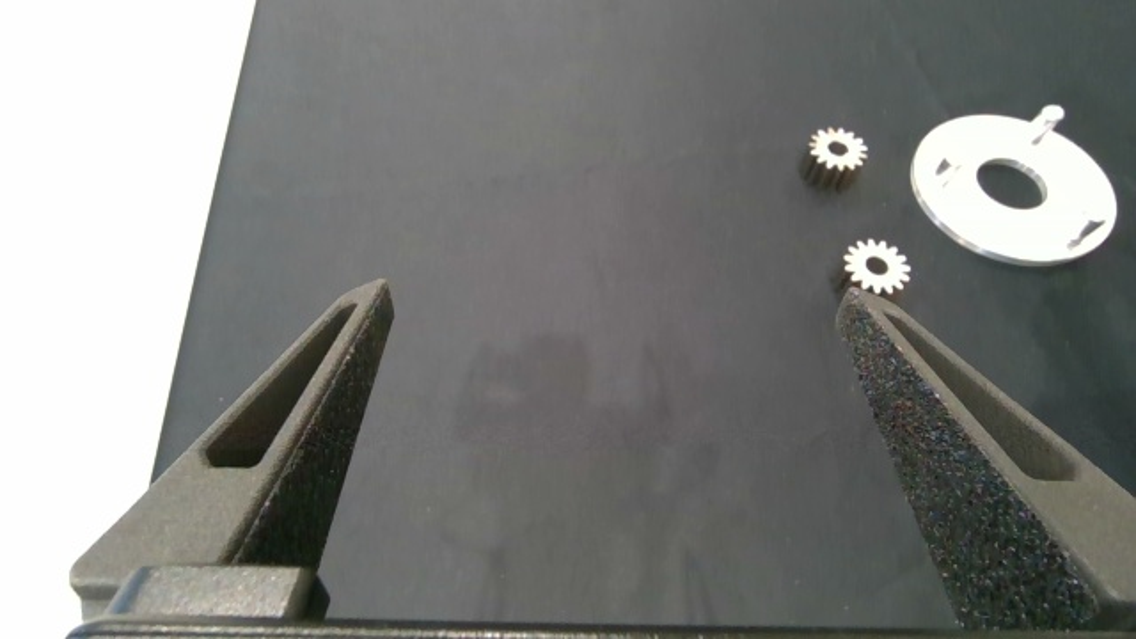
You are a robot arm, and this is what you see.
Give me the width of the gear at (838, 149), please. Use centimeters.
It's about 3.7 cm across.
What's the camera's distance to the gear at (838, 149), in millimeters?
430 mm.
